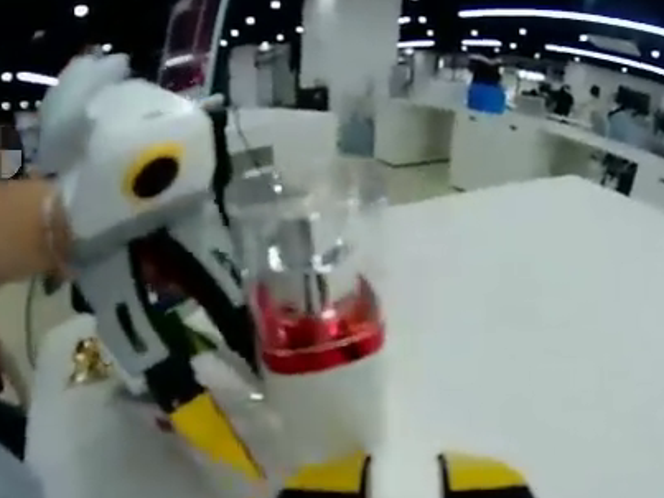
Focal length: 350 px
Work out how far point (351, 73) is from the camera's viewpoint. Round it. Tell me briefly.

3.9 m.

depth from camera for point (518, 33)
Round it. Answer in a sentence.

The camera is 4.2 m from point (518, 33).

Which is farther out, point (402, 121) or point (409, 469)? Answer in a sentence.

I think point (402, 121).

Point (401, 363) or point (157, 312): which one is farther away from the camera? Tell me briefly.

Farther: point (401, 363)

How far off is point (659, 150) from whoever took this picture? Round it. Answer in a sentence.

The camera is 2.2 m from point (659, 150).

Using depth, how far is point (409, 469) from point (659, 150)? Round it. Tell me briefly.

Approximately 4.0 m.

